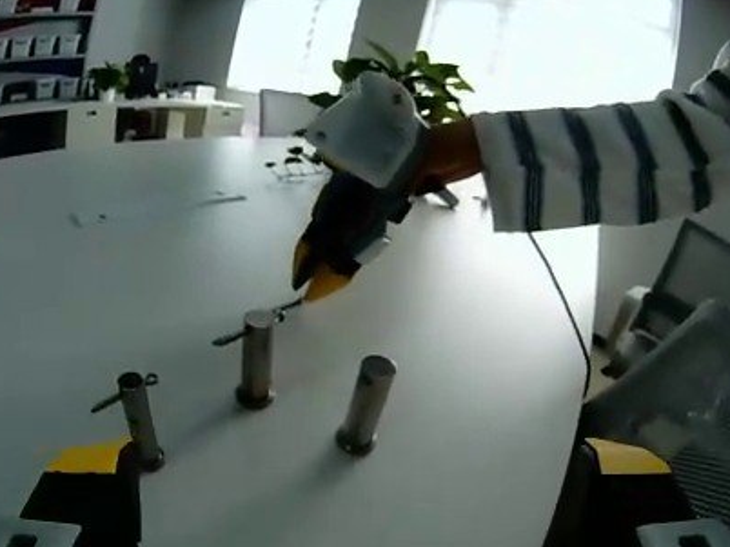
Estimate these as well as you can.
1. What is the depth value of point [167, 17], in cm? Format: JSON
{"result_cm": 393.8}
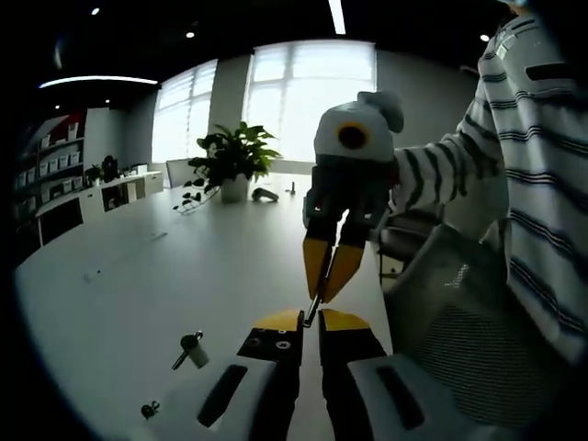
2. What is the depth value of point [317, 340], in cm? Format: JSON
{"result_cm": 22.0}
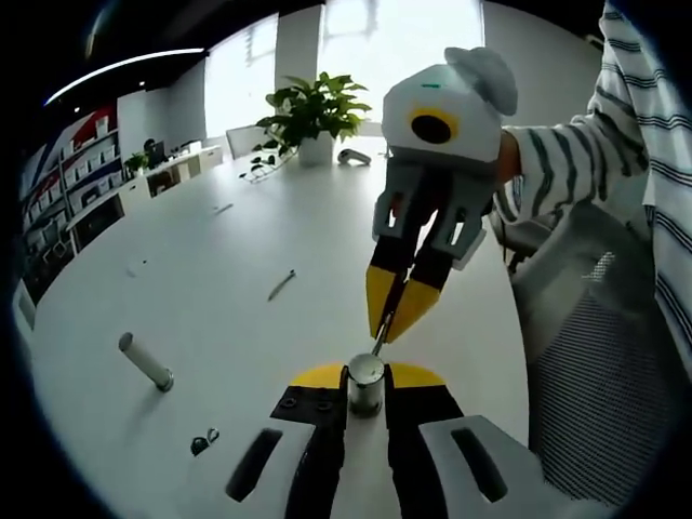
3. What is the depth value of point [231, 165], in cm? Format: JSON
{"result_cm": 89.2}
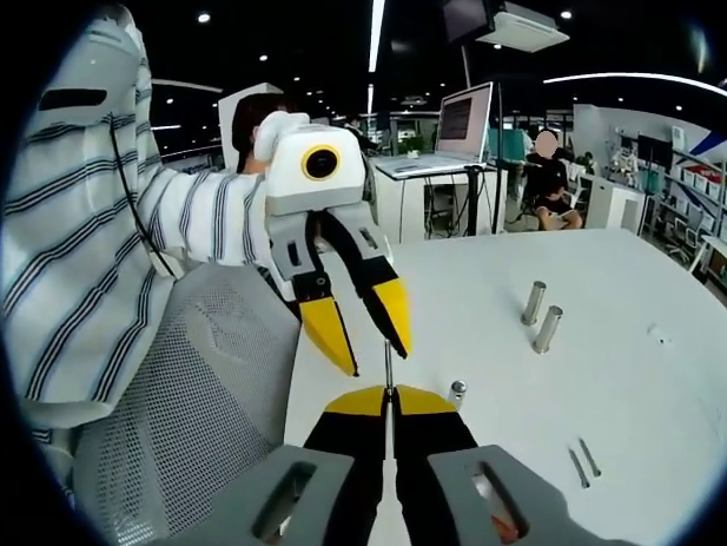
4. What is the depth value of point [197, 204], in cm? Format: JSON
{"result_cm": 23.6}
